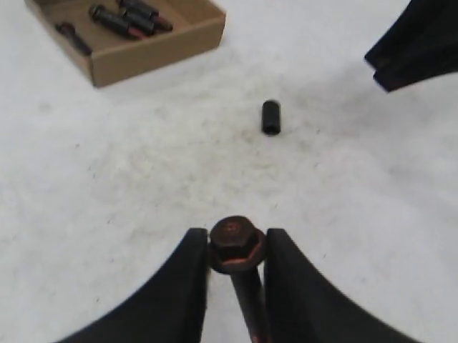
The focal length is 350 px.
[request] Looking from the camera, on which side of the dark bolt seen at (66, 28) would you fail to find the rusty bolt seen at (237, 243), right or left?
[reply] Left.
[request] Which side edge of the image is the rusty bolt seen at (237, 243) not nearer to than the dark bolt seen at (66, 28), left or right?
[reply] Left.
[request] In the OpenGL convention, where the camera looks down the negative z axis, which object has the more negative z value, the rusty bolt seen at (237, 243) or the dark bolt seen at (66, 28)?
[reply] The dark bolt.
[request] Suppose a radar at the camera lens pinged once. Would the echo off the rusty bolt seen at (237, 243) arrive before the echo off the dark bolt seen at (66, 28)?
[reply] Yes.
